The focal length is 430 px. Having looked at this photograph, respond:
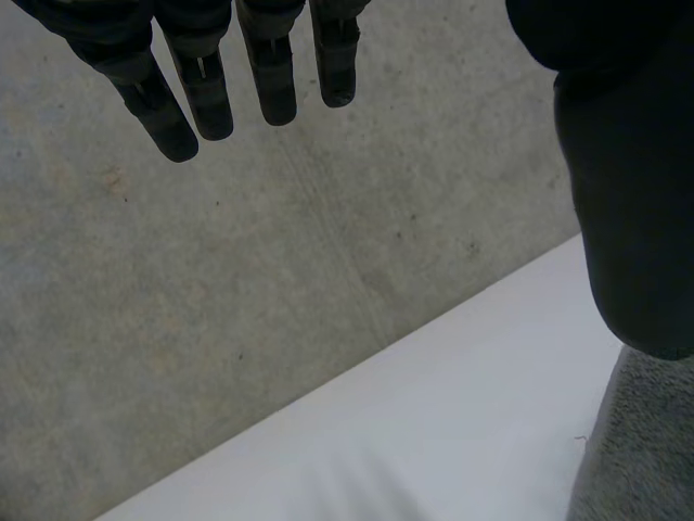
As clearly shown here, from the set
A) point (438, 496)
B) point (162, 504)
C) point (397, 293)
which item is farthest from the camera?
point (397, 293)

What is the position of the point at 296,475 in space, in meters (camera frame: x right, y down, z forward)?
(-0.053, 0.219, 0.439)

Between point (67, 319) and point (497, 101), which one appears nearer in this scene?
point (67, 319)

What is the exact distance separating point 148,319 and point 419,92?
55.3 centimetres

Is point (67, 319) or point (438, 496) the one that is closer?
point (438, 496)

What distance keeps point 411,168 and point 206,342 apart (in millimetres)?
422

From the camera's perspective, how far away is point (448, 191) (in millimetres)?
722

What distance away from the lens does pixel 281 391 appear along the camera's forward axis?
65.0cm

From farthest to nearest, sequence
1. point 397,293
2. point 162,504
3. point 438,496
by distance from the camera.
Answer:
point 397,293, point 162,504, point 438,496

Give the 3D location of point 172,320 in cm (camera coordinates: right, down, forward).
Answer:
(-25.2, 8.1, 61.0)

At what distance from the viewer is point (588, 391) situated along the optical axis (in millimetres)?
346

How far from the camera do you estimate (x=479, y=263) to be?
73.8cm

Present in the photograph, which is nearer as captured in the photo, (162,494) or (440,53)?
(162,494)

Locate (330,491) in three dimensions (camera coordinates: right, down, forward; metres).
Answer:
(-0.016, 0.207, 0.387)

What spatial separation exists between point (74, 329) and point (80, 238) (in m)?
0.125

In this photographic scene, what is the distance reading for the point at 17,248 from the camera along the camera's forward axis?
0.561 metres

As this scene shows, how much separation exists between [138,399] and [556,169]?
0.794 metres

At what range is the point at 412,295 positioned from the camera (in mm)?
706

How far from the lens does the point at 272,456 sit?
507 mm

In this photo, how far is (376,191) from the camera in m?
0.689

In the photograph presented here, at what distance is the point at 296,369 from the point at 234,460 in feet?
0.515

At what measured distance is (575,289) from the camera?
21.68 inches

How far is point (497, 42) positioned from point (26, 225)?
792 millimetres
